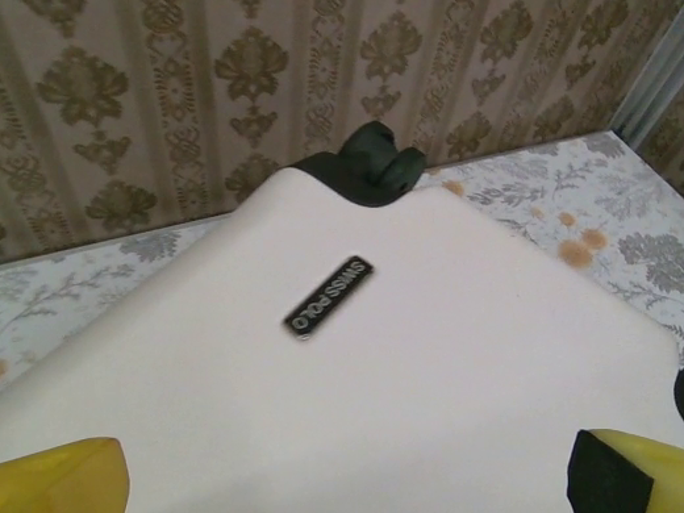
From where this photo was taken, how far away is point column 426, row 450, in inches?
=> 8 inches.
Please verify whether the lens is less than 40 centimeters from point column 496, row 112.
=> No.
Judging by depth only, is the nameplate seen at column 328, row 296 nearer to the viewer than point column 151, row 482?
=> No.
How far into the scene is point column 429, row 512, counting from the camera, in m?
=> 0.19 meters.
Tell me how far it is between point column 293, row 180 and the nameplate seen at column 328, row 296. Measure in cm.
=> 8 centimeters.
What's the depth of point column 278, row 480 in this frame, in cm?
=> 19 centimeters.
